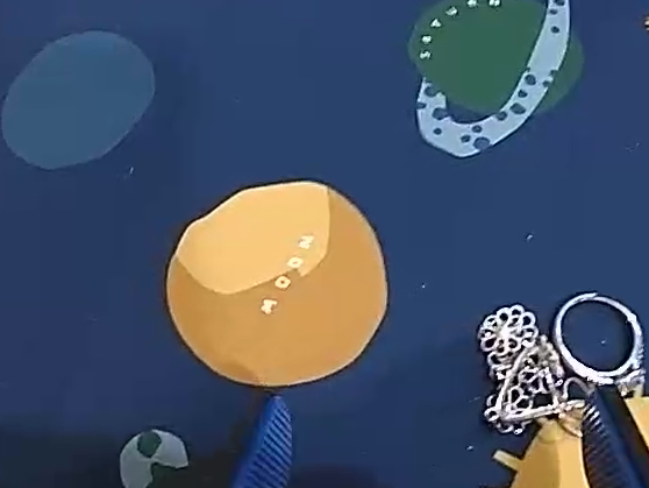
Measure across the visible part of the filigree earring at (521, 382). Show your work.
True size ≈ 2.5 cm
Edges: (493, 312), (537, 422)
Apparent size = √((537 - 493)² + (422 - 312)²) = 118 px
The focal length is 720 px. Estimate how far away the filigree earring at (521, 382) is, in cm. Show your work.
Distance = focal length × true size / apparent size = 720 × 2.5 / 118 = 15.3 cm
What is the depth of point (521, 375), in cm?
14.6
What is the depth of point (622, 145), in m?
0.18
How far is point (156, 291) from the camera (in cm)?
14.2
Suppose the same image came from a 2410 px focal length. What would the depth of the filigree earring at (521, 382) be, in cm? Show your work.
Distance = focal length × true size / apparent size = 2410 × 2.5 / 118 = 51.1 cm
